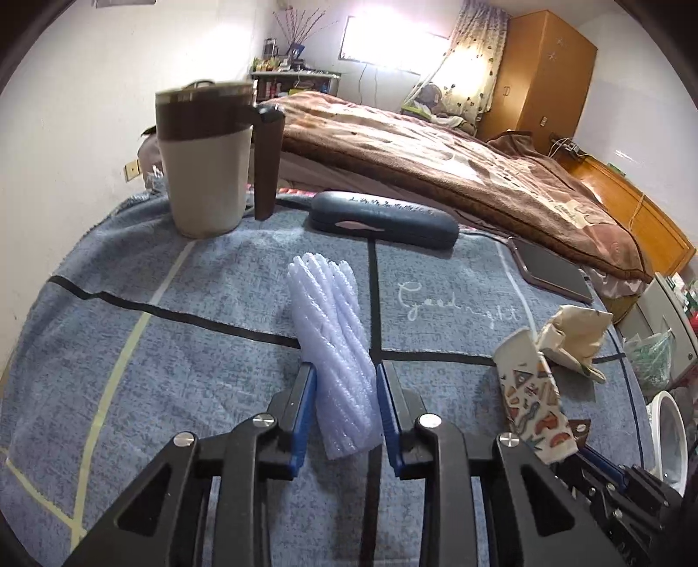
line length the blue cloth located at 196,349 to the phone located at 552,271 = 38.6 centimeters
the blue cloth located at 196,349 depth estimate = 14.0 centimeters
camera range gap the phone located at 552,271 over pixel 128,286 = 12.1 centimeters
